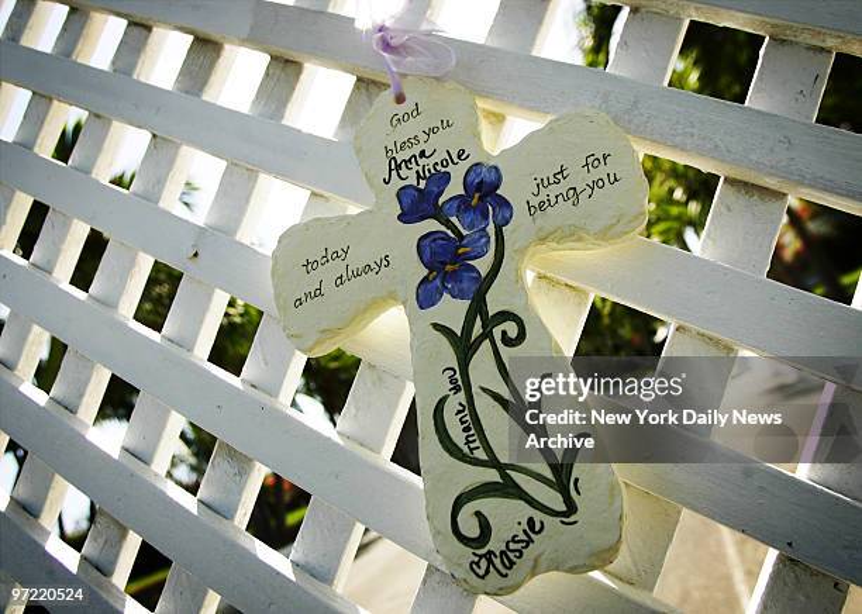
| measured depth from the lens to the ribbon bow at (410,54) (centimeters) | 51.0 |
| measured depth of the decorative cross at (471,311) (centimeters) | 47.7 |
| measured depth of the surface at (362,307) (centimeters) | 50.2 |
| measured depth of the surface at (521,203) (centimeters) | 47.7 |
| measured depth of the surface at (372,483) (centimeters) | 52.5 |
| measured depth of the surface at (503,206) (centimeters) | 48.1 |
